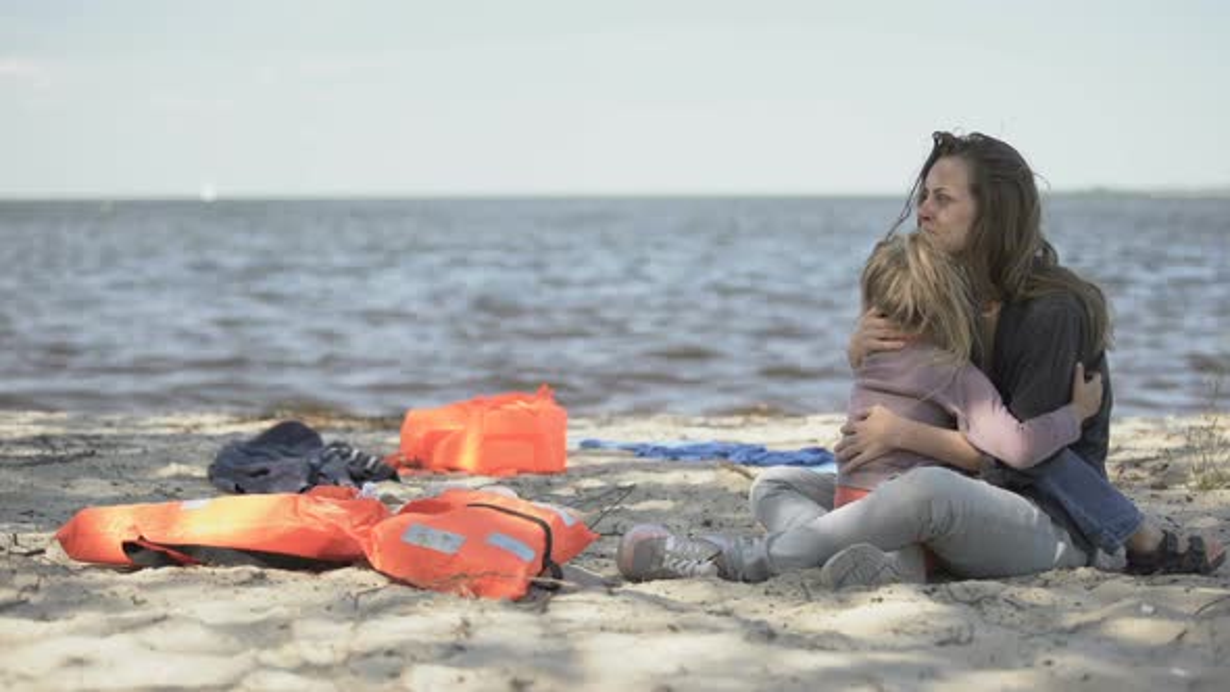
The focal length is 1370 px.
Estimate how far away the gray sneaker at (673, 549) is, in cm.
367.0
